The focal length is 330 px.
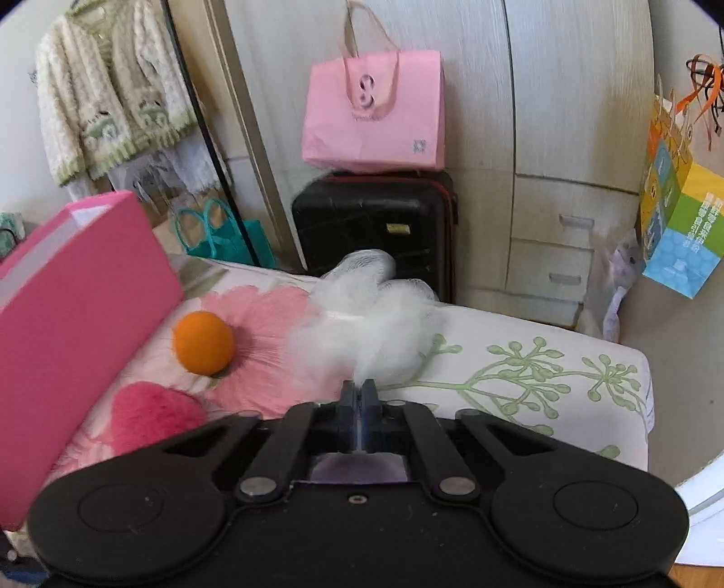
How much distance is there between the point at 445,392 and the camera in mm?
170

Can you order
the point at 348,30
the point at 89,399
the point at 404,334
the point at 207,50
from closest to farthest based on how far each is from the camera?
the point at 404,334, the point at 89,399, the point at 348,30, the point at 207,50

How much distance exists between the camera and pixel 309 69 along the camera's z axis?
68.4cm

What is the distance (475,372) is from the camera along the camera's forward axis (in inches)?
6.93

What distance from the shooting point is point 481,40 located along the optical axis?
500mm

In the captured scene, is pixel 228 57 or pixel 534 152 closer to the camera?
pixel 534 152

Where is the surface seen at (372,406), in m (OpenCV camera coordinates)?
(0.005, 0.028, 0.101)

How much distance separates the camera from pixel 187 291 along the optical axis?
0.281 m

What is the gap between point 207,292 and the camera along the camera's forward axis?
0.273 metres

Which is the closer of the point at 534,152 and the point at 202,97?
the point at 534,152

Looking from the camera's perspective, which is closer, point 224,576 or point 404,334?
point 224,576

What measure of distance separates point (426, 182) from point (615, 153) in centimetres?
46.8

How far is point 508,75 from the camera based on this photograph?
53.5 cm

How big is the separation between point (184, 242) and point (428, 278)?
82.4 cm

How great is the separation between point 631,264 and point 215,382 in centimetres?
85.2

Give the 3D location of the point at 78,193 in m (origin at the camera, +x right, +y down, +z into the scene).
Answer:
(-0.883, -0.384, 0.745)

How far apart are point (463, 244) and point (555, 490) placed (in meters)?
0.911

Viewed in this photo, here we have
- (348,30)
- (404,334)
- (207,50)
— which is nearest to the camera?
(404,334)

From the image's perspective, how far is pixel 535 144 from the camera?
0.619 metres

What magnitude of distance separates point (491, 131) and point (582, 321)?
0.591m

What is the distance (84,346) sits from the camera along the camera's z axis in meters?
0.187

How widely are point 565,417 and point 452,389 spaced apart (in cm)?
6.4

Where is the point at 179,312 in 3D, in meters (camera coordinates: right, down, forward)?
(-0.151, -0.001, 0.261)
